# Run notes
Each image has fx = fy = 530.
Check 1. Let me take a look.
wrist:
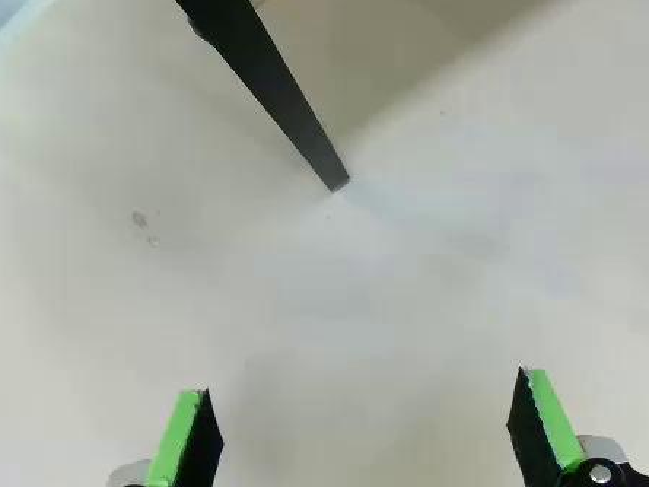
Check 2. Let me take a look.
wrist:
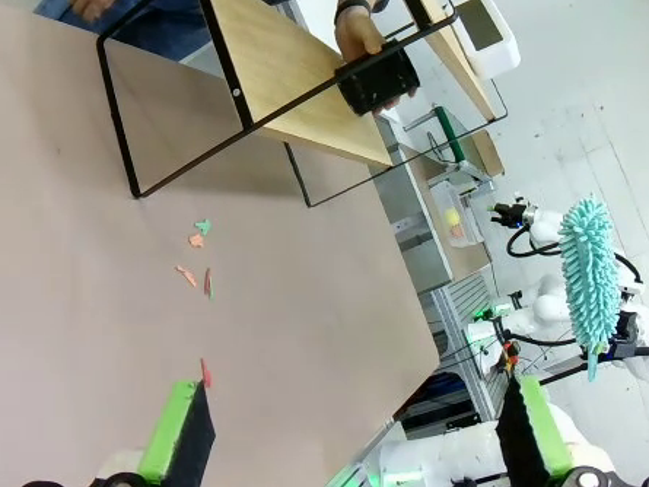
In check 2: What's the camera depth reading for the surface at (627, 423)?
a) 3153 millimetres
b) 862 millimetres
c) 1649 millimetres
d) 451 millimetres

a) 3153 millimetres

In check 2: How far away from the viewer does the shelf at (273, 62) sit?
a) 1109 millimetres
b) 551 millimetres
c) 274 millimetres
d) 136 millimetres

b) 551 millimetres

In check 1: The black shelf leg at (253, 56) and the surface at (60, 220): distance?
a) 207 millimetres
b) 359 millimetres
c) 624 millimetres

a) 207 millimetres

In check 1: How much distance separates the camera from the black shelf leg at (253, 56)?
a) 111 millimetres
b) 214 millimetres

a) 111 millimetres

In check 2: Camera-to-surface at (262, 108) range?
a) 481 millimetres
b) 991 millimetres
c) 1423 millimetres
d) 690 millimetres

a) 481 millimetres

